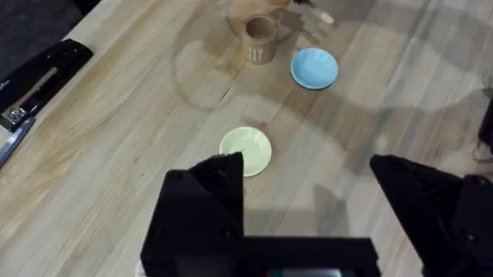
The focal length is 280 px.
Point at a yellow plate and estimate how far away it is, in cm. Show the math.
Pixel: (245, 141)
Opposite edges: (229, 132), (266, 166)
Apparent size = √((266 − 229)² + (166 − 132)²) = 50 px
Physical size ≈ 7.8 cm
Depth = focal length × physical size / apparent size = 280 × 7.8 / 50 = 43.7 cm
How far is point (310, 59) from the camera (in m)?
0.484
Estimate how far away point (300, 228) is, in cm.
39.8
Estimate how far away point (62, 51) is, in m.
0.461
